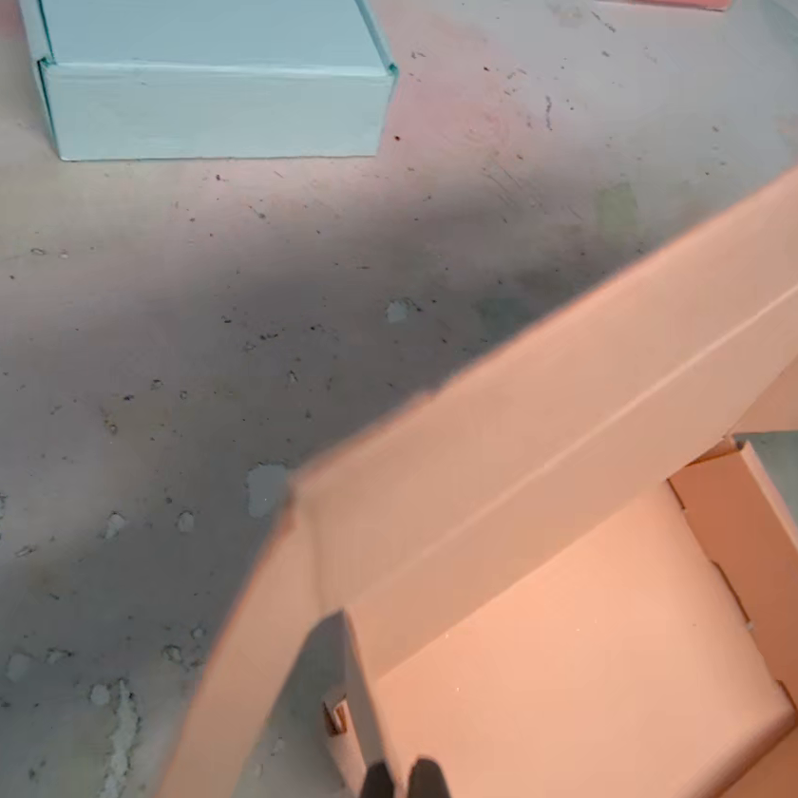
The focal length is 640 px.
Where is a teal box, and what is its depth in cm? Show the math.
Location: (204, 38)
Opposite edges: (24, 21), (372, 16)
Size in pixels = √((372 − 24)² + (21 − 16)²) = 348 px
Actual size ≈ 15.2 cm
Depth = focal length × actual size / size in pixels = 640 × 15.2 / 348 = 28.0 cm
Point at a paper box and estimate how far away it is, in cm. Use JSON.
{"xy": [540, 596], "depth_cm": 23.8}
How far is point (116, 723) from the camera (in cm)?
20.1
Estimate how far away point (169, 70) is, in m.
0.26
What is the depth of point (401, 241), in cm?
31.8
